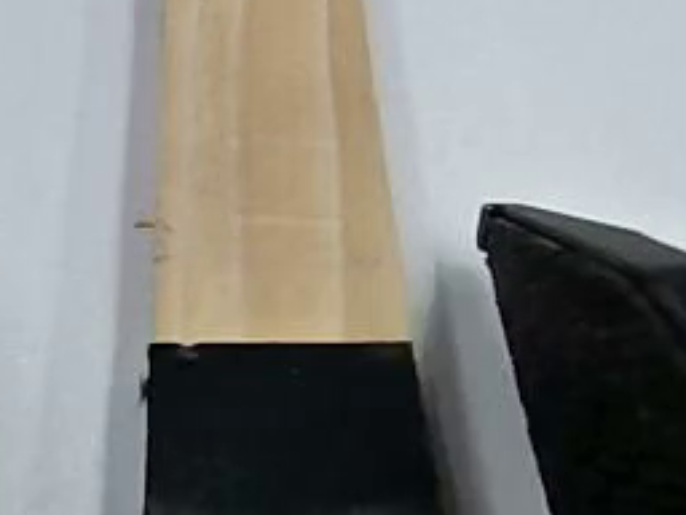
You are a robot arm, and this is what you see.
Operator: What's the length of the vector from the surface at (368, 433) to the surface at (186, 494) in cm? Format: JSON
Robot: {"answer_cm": 1.9}
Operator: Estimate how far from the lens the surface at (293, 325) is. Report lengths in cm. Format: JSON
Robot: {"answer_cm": 8.7}
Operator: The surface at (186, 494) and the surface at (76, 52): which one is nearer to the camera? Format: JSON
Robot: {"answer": "surface at (186, 494)"}
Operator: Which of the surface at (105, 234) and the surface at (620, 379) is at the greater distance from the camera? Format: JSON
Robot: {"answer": "surface at (105, 234)"}
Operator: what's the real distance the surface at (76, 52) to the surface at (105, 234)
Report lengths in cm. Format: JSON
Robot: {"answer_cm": 2.9}
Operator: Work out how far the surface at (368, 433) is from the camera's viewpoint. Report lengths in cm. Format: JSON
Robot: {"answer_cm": 8.3}
